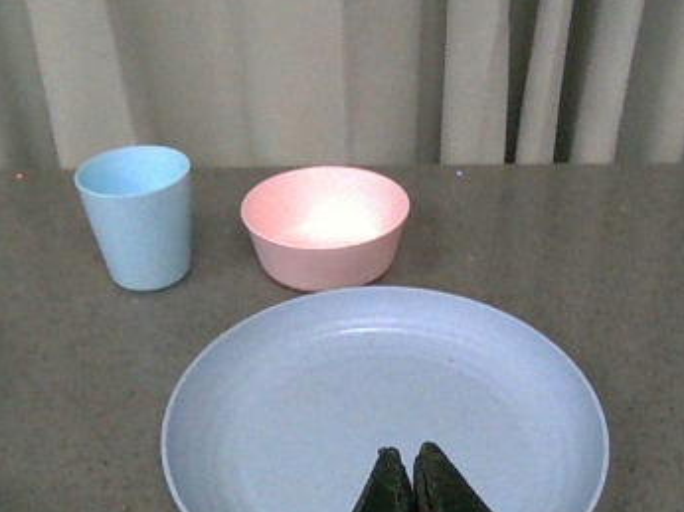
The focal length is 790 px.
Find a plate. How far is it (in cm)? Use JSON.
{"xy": [279, 418], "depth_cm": 43.3}
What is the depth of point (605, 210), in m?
0.647
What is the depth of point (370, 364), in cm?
46.9
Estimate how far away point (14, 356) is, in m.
0.496
